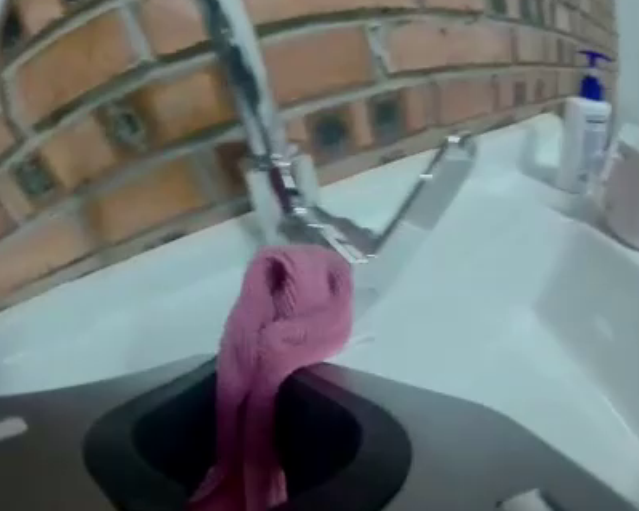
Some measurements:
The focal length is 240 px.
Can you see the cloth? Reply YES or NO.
YES

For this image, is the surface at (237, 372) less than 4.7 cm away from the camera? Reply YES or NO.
NO

